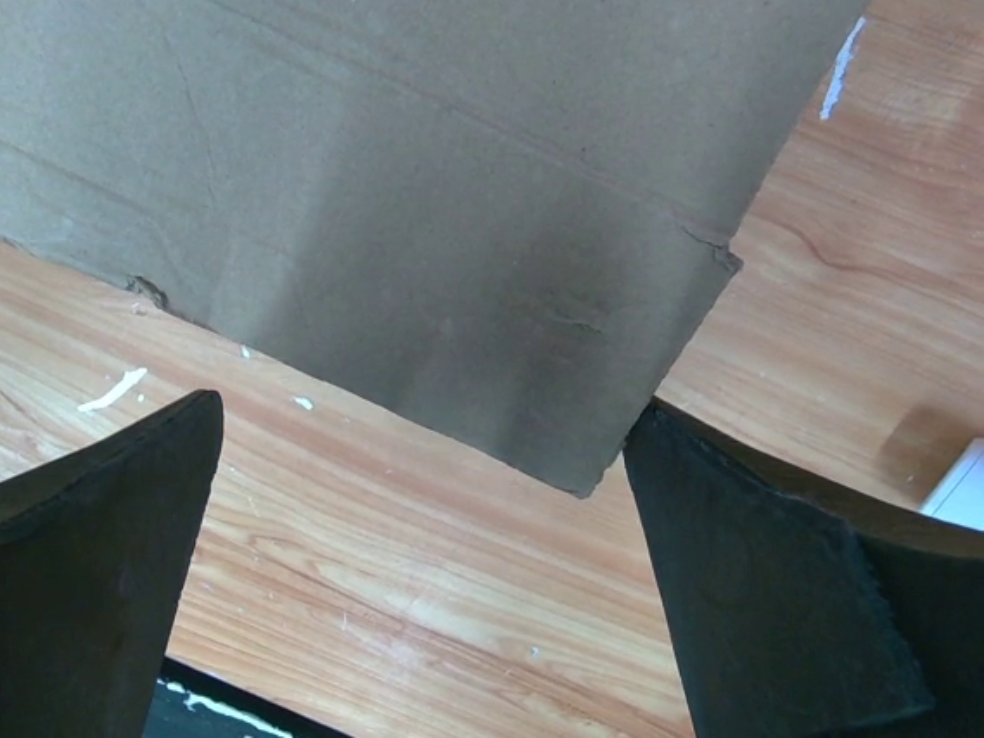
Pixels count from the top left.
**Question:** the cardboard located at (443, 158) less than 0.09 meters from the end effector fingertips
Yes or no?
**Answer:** yes

